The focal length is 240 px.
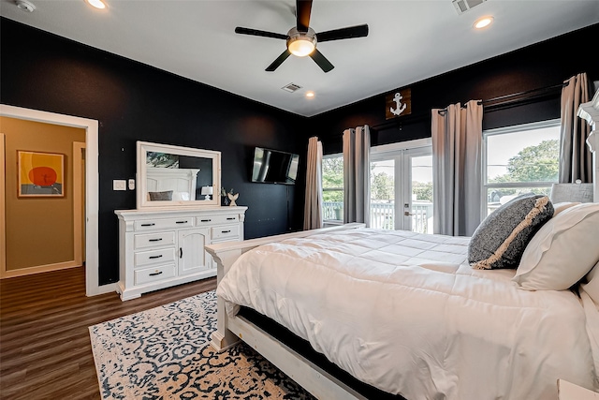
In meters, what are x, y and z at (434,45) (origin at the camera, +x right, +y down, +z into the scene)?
(1.52, -1.73, 2.69)

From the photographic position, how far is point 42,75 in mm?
2564

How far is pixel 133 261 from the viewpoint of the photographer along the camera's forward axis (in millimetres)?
2805

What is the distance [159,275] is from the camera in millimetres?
2994

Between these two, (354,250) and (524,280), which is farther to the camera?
(354,250)

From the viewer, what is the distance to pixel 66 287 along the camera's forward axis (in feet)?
10.1

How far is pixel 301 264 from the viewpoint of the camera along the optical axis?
1373mm

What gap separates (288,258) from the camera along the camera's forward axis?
4.82 ft

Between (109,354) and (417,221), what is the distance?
3.81 metres

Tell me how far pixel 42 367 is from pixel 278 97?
13.5ft

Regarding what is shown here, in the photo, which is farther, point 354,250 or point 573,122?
point 573,122

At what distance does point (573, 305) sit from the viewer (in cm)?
77

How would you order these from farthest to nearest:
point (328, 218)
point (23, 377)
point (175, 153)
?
point (328, 218)
point (175, 153)
point (23, 377)

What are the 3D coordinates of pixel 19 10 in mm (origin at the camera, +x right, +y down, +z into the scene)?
(-2630, -1774, 2254)

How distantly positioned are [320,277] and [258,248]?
603 mm

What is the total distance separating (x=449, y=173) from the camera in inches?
123

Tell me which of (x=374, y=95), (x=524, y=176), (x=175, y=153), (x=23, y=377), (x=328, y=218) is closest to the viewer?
(x=23, y=377)

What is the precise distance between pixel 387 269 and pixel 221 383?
127cm

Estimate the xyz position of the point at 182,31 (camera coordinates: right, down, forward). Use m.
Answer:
(-1.22, -1.75, 2.49)

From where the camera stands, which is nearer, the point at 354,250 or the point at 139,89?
the point at 354,250

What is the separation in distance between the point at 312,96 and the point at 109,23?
272 cm

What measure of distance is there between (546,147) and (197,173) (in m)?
4.45

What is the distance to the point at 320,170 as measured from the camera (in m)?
4.77
